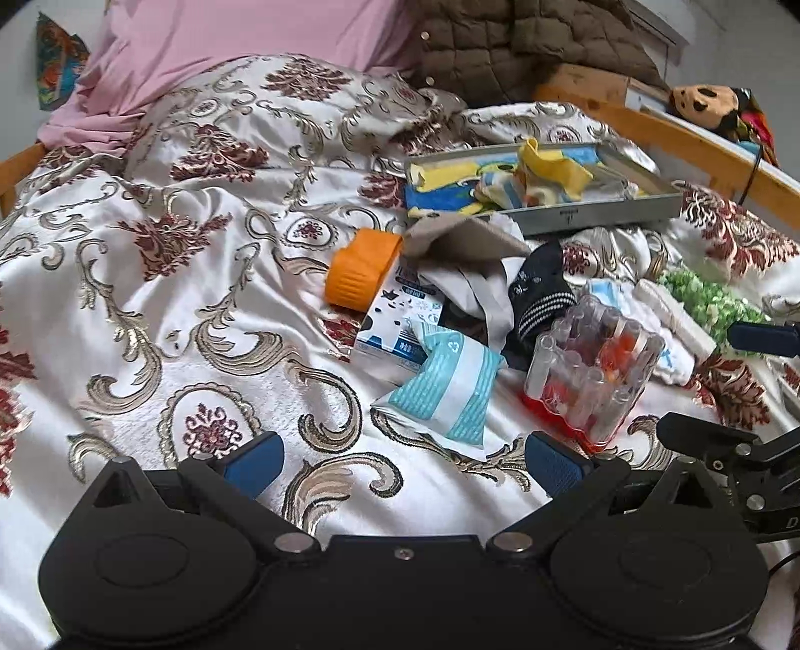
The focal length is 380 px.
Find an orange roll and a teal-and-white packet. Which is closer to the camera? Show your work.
Orange roll: pixel (362, 273), depth ≈ 29.1 cm
Teal-and-white packet: pixel (444, 395), depth ≈ 21.1 cm
Depths: 21.1 < 29.1
Closer to the camera: teal-and-white packet
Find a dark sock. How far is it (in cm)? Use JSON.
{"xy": [542, 295], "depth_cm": 28.8}
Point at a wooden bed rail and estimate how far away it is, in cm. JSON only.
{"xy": [690, 138], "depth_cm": 41.3}
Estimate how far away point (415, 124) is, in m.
0.581
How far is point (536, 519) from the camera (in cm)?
6.6
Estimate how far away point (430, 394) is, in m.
0.210
